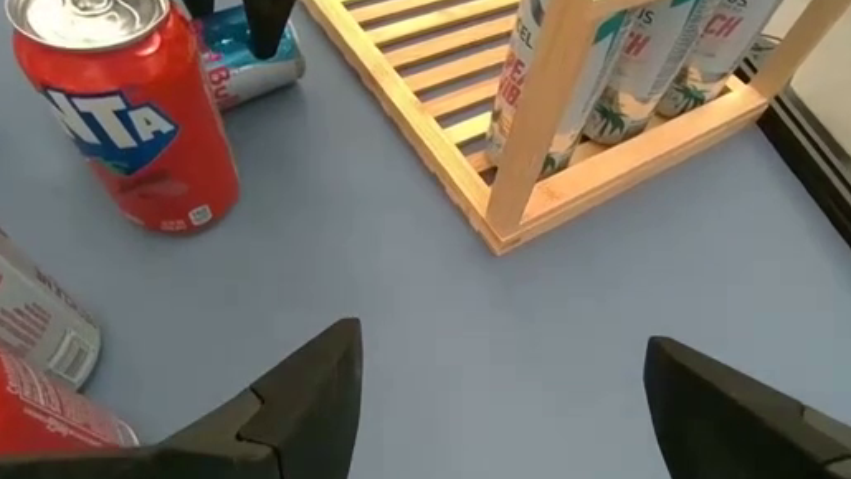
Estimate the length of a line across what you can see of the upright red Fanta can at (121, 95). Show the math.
Real size ≈ 6.5 cm
Edges: (63, 128), (201, 52)
Size in the image = √((201 - 63)² + (128 - 52)²) = 158 px
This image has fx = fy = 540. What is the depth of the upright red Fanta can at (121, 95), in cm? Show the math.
Distance = focal length × real size / size in the image = 540 × 6.5 / 158 = 22.2 cm
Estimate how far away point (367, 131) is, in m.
0.357
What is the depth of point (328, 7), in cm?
38.9
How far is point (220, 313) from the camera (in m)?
0.280
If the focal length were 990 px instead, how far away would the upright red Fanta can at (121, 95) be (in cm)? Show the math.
Distance = focal length × real size / size in the image = 990 × 6.5 / 158 = 40.7 cm
